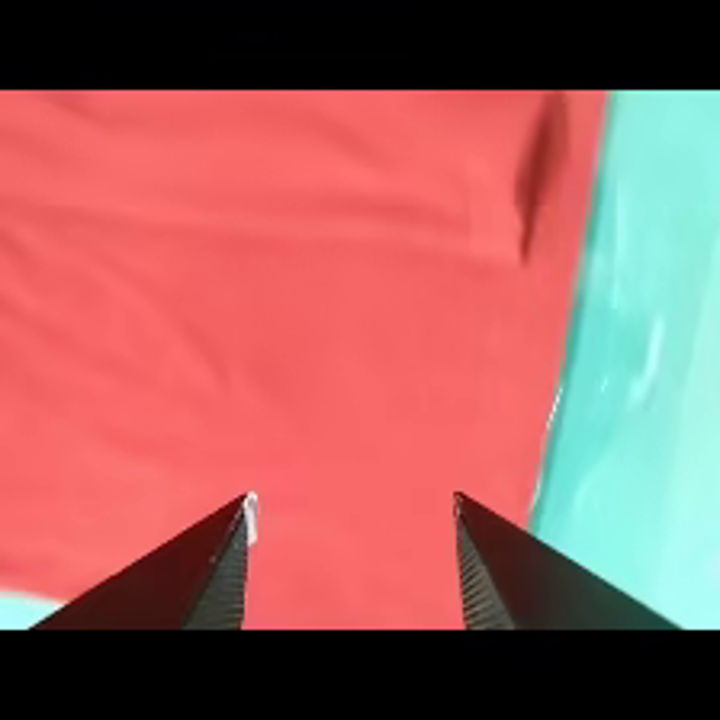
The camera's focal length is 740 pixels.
point [371, 483]-point [162, 564] closer to camera: Point [162, 564]
distant one of point [175, 480], point [493, 252]: Point [175, 480]
depth of point [62, 416]: 37 centimetres
point [313, 345] z distance from camera: 33 centimetres
measured depth of point [143, 139]: 33 centimetres
